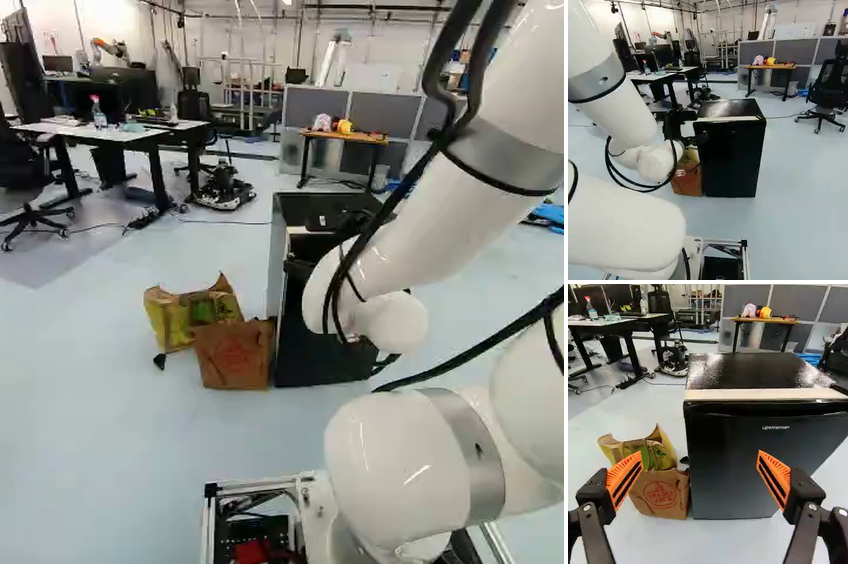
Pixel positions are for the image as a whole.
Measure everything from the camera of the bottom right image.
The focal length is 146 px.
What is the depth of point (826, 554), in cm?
69.3
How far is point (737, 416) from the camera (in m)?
0.340
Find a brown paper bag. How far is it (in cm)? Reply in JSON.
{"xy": [660, 496], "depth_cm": 77.6}
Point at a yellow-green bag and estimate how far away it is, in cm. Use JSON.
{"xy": [628, 448], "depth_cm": 95.4}
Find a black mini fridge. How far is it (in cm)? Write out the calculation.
Position in the image: (747, 448)
Opposite edges: (686, 435), (847, 435)
Span in pixels = 847 - 686 = 161 px
Actual span ~ 44.2 cm
Depth = focal length * actual span / span in pixels = 146 * 44.2 / 161 = 40.1 cm
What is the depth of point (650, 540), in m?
0.746
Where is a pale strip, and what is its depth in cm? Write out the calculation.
Position in the image: (766, 394)
Opposite edges: (684, 394), (843, 393)
Span in pixels = sqrt((843 - 684)**2 + (394 - 393)**2) = 159 px
Actual span ~ 41.1 cm
Depth = focal length * actual span / span in pixels = 146 * 41.1 / 159 = 37.7 cm
